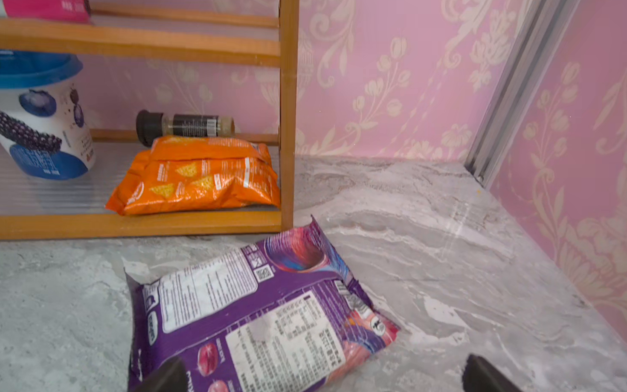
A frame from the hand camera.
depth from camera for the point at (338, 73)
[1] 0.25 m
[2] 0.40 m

2

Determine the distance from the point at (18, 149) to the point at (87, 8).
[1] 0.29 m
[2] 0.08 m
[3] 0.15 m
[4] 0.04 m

3

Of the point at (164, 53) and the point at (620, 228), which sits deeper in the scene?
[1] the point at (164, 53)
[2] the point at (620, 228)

2

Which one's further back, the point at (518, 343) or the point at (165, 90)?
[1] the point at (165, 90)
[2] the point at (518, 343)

1

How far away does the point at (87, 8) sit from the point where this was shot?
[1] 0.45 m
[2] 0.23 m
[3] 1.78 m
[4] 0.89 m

2

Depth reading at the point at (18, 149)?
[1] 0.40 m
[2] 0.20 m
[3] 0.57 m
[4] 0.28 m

4

